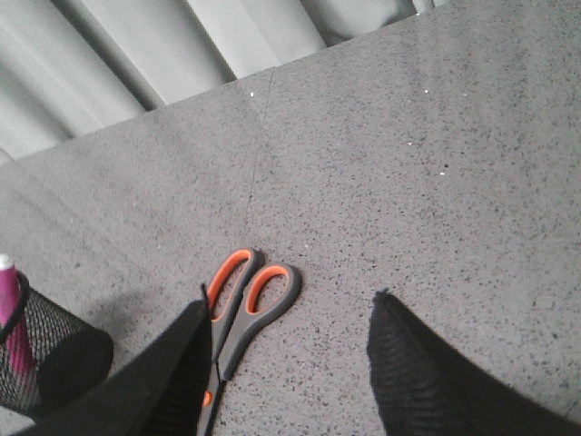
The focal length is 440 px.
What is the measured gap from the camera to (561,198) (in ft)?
0.954

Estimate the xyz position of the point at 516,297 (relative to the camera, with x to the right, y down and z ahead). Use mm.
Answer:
(130, 52, 262)

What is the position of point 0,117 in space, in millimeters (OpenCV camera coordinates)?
(-458, -142, 700)

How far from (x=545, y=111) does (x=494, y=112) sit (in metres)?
0.036

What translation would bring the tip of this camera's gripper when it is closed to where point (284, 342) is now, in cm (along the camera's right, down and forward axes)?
(-0.7, 6.1, 18.9)

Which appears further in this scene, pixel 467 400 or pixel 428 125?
pixel 428 125

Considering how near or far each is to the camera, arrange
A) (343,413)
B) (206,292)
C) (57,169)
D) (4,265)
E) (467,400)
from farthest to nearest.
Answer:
(57,169), (206,292), (4,265), (343,413), (467,400)

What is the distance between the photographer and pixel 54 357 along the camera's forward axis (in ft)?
1.104

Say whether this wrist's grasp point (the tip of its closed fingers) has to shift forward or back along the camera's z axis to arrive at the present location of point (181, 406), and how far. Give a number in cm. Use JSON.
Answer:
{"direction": "back", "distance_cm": 3.4}

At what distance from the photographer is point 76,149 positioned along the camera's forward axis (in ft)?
2.222

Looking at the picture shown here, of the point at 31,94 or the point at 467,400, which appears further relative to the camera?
the point at 31,94

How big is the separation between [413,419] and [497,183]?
0.896ft

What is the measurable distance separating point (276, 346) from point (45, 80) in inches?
23.29

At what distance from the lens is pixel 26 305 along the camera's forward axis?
1.027 ft

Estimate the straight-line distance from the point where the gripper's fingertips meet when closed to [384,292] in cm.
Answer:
19.2

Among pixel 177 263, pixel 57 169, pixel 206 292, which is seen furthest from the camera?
pixel 57 169

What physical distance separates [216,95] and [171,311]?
0.326m

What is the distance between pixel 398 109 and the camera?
16.49 inches

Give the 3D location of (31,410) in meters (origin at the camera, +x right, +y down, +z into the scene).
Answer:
(-0.194, 0.149, 0.331)

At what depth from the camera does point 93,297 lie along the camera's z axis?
42.6cm

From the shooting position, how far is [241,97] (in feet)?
1.851

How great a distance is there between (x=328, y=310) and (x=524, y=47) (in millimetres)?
295

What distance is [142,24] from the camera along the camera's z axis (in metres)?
0.572

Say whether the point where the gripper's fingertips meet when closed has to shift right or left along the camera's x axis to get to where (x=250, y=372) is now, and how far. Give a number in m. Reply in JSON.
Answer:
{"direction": "left", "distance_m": 0.030}

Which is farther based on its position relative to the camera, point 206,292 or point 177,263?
point 177,263

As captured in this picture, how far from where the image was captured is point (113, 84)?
0.640m

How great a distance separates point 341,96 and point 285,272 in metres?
0.224
